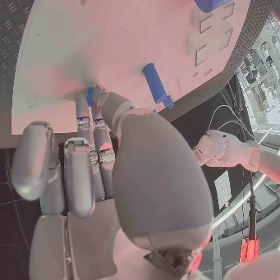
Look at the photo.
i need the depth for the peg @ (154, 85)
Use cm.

approximately 12 cm

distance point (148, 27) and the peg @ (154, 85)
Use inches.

approximately 2 in

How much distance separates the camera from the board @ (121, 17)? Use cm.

approximately 7 cm

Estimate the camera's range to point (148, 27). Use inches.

approximately 3 in

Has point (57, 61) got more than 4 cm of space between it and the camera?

yes

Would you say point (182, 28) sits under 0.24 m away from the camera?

yes

